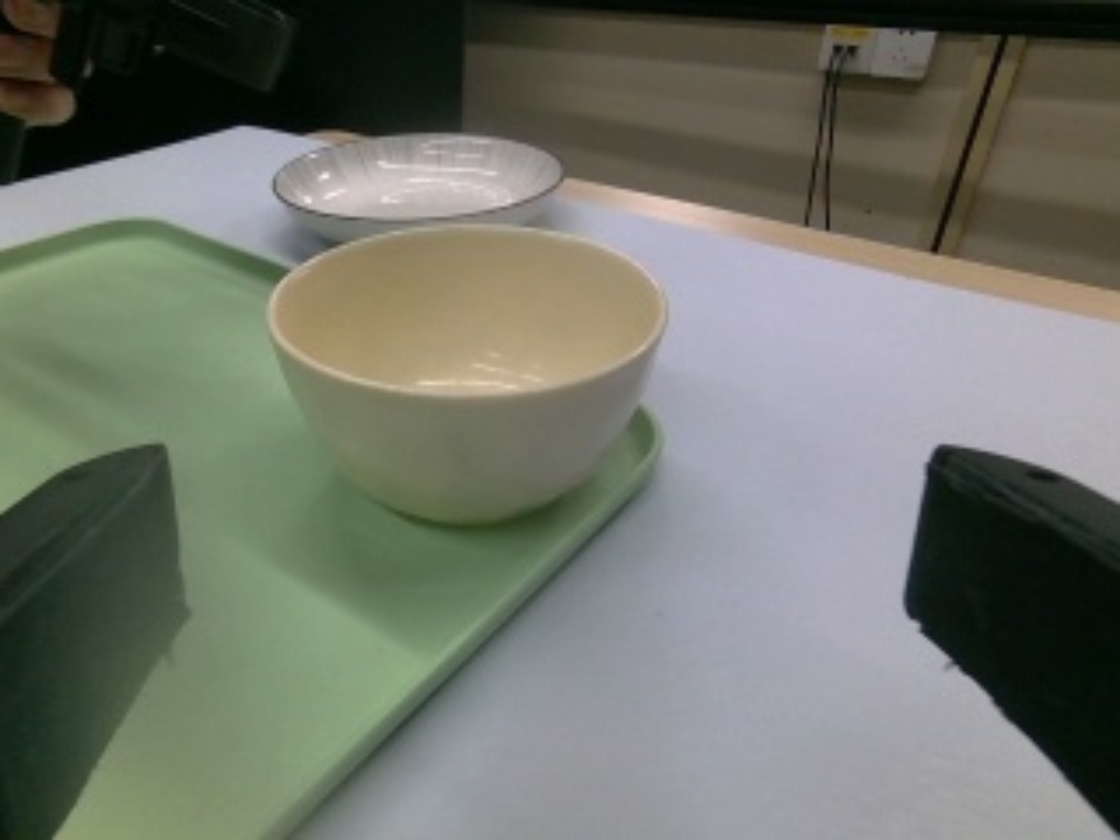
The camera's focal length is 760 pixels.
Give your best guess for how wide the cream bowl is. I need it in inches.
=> approx. 4.0 in
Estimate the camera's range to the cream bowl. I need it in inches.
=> approx. 11.7 in
